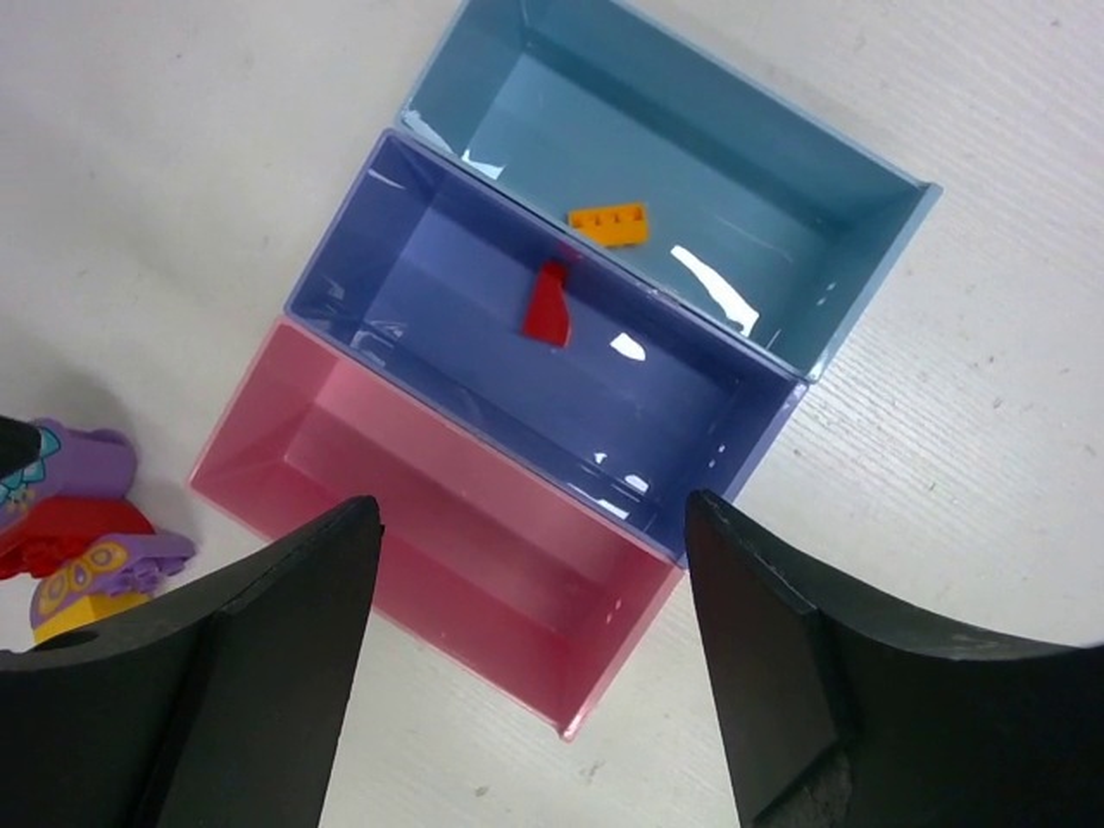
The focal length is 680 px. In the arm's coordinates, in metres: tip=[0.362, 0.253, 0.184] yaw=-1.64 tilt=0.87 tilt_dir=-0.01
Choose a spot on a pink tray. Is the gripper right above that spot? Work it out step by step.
Pink tray: pixel (504, 573)
Where the gripper would land: (562, 470)
Gap right in the image ≈ -0.032 m
Gap up in the image ≈ -0.051 m
Image right, in the arm's axes = (cos(yaw), sin(yaw)) = (cos(-1.64), sin(-1.64)) = (-0.069, -0.998)
Image up, in the arm's axes = (-sin(yaw), cos(yaw)) = (0.998, -0.069)
Move = gap right × image right + gap up × image up = -0.032 × (-0.069, -0.998) + (-0.051) × (0.998, -0.069) = (-0.049, 0.035) m
New position = tip + move = (0.362, 0.253) + (-0.049, 0.035) = (0.313, 0.288) m
Length of the move = √((-0.049)² + 0.035²) = 0.060 m
Lined up (within 0.02 m)? 0.060 ≥ 0.02, so no
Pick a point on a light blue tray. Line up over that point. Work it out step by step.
Light blue tray: pixel (577, 104)
Where the gripper would land: (562, 470)
Gap right in the image ≈ 0.005 m
Gap up in the image ≈ 0.152 m
Image right, in the arm's axes = (cos(yaw), sin(yaw)) = (cos(-1.64), sin(-1.64)) = (-0.069, -0.998)
Image up, in the arm's axes = (-sin(yaw), cos(yaw)) = (0.998, -0.069)
Move = gap right × image right + gap up × image up = 0.005 × (-0.069, -0.998) + 0.152 × (0.998, -0.069) = (0.151, -0.015) m
New position = tip + move = (0.362, 0.253) + (0.151, -0.015) = (0.513, 0.238) m
Length of the move = √(0.151² + (-0.015)²) = 0.152 m
Already lined up (within 0.02 m)? 0.152 ≥ 0.02, so no
